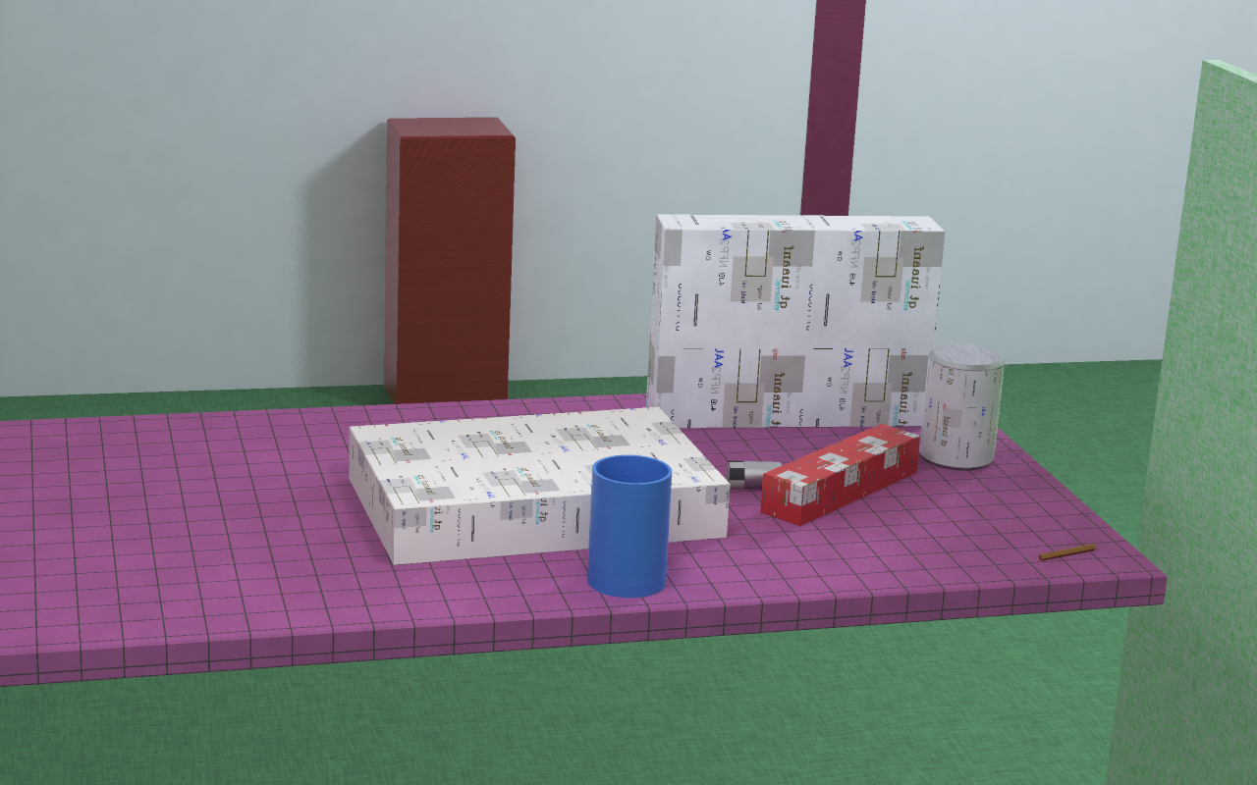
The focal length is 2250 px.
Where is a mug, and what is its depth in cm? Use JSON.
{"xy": [628, 526], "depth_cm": 187.8}
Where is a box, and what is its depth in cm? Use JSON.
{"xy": [839, 474], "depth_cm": 209.2}
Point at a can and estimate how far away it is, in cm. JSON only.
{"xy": [961, 406], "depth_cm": 219.0}
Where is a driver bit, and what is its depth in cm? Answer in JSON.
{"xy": [1066, 551], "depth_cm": 202.6}
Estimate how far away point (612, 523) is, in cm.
188.1
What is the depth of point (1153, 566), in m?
2.015
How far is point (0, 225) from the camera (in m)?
4.282
